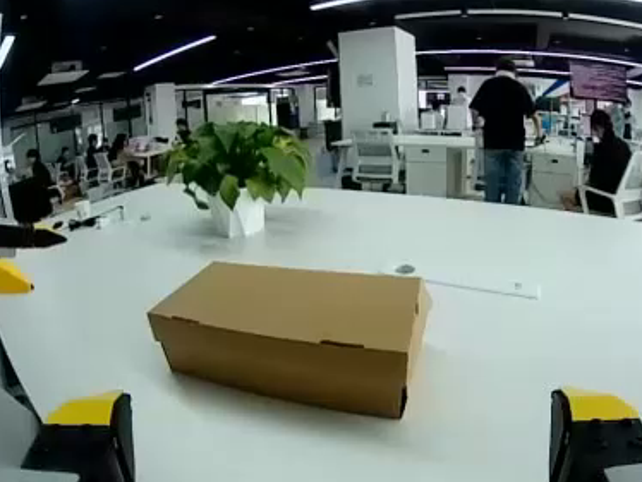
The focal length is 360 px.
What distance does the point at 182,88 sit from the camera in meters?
5.72

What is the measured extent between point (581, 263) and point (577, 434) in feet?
2.33

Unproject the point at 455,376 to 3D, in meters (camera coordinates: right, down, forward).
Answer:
(0.154, 0.157, 0.376)

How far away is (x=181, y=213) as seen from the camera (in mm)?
1214

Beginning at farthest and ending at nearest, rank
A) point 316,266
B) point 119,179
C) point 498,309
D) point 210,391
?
1. point 119,179
2. point 316,266
3. point 498,309
4. point 210,391

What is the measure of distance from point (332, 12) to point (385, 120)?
1.91m

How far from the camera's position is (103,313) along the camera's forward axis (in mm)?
564

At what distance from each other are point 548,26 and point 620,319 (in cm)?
598.8

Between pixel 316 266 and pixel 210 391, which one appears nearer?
pixel 210 391

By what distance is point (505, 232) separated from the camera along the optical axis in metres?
0.81

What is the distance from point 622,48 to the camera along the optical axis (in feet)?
12.90

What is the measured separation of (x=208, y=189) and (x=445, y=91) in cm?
604.3

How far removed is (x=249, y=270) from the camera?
48.6 cm

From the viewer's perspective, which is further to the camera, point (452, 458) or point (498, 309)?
point (498, 309)

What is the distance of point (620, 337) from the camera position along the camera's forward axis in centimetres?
37.1

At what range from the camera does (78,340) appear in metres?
0.48

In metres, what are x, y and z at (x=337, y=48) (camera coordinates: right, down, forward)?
(0.246, -3.237, 5.481)

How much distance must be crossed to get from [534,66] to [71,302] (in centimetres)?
689.8

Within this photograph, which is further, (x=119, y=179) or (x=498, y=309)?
(x=119, y=179)

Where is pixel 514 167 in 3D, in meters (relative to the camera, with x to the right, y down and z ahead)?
(1.520, -0.586, 2.529)

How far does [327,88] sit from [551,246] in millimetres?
5693

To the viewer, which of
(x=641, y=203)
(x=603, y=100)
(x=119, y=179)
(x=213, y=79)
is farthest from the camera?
(x=213, y=79)

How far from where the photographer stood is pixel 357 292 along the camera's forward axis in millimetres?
404
